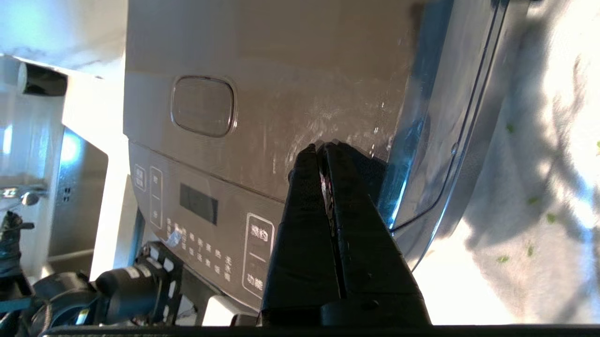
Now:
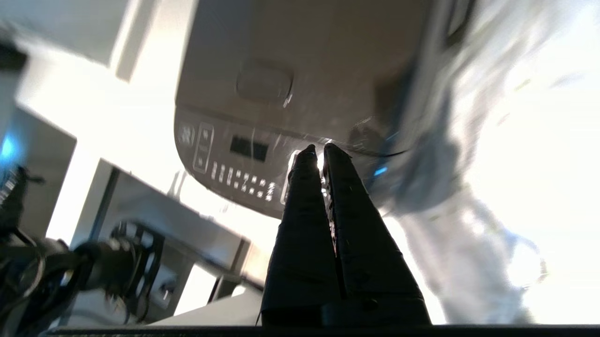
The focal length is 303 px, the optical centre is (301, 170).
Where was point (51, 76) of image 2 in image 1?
[78, 97]
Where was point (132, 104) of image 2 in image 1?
hidden
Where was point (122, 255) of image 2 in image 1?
[142, 283]
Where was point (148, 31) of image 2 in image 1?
hidden
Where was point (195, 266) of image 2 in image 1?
[212, 299]
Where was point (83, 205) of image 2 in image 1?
[118, 224]
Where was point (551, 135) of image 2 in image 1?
out of view
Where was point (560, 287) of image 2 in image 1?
out of view
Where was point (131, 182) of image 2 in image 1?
hidden
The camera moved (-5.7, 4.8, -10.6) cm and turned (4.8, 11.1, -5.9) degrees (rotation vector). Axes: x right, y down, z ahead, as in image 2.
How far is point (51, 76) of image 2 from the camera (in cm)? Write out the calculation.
Match in image 1: (78, 97)
Lens distortion: small
Without the rotation = (78, 97) rotated by (-4.8, -11.1, 5.9) degrees = (-12, 83)
Parallax in x = -12 - 51 = -63 px
Pixels from centre = -12 - 301 = -313 px
Depth = (focal length * move right - pixels from centre * move ahead) / parallax = (303 * (-5.7) - (-313) * (-10.6)) / (-63) = (-1727.1 - 3317.8) / (-63) = -5044.9 / (-63) = 80.1 cm
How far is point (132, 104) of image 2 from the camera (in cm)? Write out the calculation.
Match in image 1: hidden, so can't triangulate
Estimated depth ≈ 62.9 cm
